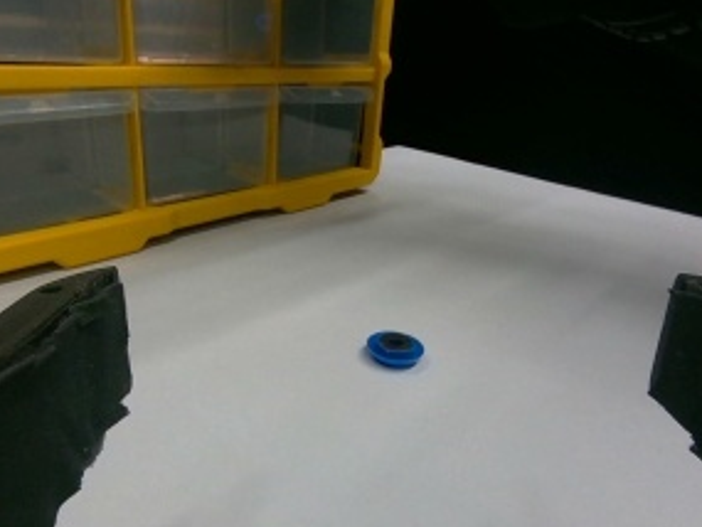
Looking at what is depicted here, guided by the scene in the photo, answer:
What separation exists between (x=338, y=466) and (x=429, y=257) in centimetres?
22.6

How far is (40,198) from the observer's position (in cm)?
31.6

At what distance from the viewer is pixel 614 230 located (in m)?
0.515

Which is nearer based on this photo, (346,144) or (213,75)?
(213,75)

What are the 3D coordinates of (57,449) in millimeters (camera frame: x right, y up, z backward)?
(-39, -25, -70)

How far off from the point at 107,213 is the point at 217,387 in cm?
17.8

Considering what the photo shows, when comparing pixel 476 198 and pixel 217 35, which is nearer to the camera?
pixel 217 35

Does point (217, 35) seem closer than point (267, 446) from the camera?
No

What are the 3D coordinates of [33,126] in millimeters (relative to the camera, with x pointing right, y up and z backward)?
(-180, 78, -297)

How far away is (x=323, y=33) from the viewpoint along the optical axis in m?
0.444

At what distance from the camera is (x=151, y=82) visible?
1.110 feet

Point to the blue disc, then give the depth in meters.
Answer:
[395,348], 0.270 meters

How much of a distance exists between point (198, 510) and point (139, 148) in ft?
0.825

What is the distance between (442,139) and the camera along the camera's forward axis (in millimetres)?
771

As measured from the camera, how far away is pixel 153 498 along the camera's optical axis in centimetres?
17.9

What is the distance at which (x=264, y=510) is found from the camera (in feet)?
0.590

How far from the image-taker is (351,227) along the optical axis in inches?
17.58

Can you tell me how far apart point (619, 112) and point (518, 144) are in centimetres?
12.3

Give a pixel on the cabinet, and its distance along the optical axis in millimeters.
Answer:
[126,227], 350 millimeters
